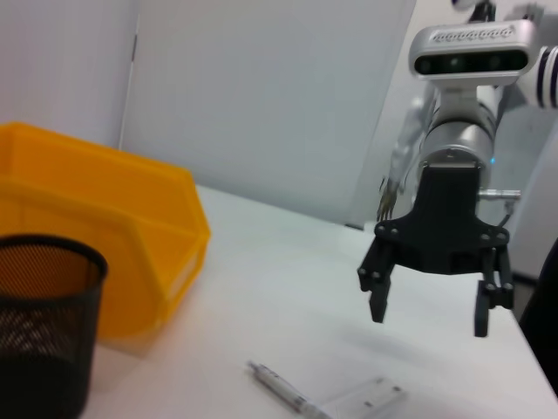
(1) Compared with the spot at pixel (64, 341), is the spot at pixel (344, 75) farther from the camera?
Solution: Yep.
(2) How far are the spot at pixel (388, 165) and the spot at pixel (64, 341) from each other? Give it in mm. A rough figure will do.
Solution: Estimated: 2441 millimeters.
(3) Identify the one closer to the camera: the spot at pixel (54, 175) or the spot at pixel (393, 25).
Solution: the spot at pixel (54, 175)
